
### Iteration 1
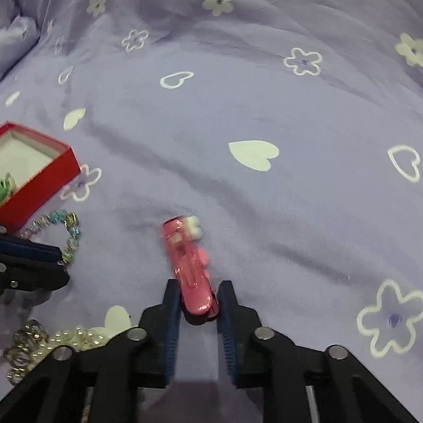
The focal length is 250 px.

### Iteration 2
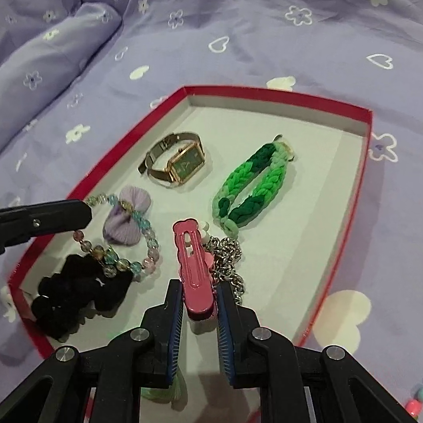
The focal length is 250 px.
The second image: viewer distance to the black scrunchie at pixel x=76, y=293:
6 in
